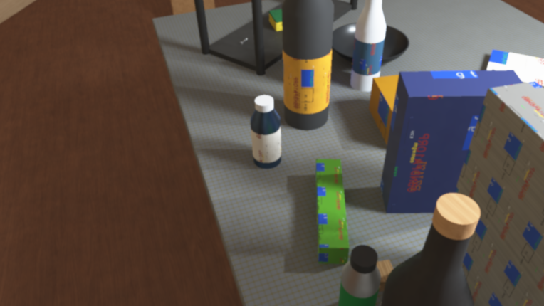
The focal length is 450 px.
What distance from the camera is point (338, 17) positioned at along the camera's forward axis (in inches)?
48.82

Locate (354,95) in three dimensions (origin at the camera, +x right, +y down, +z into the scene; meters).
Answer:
(0.175, -0.122, 0.962)

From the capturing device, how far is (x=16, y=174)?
172.8cm

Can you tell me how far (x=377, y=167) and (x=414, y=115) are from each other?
0.723 feet

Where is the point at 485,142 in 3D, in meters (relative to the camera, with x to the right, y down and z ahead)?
(0.218, -0.011, 0.460)

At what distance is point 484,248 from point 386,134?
365 mm

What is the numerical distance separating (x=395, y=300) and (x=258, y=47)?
709 mm

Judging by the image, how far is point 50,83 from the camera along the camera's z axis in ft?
7.239

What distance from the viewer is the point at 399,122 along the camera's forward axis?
0.615 m

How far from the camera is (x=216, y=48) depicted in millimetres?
1109

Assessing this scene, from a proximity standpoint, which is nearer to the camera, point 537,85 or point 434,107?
point 537,85

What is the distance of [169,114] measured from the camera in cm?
198.4

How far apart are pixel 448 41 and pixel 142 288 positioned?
3.557ft

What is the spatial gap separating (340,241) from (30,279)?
1.135m

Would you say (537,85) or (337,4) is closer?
(537,85)

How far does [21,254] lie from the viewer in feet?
4.757

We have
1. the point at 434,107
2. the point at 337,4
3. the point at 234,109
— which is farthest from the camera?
the point at 337,4

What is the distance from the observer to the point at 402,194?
68.5 cm

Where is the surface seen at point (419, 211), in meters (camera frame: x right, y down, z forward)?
(0.230, 0.092, 0.710)

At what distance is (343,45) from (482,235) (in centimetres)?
71.0

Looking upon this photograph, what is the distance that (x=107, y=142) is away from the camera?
1.852 m

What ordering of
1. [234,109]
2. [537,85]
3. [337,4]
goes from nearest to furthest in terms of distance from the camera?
[537,85], [234,109], [337,4]

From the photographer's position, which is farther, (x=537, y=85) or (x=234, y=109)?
(x=234, y=109)
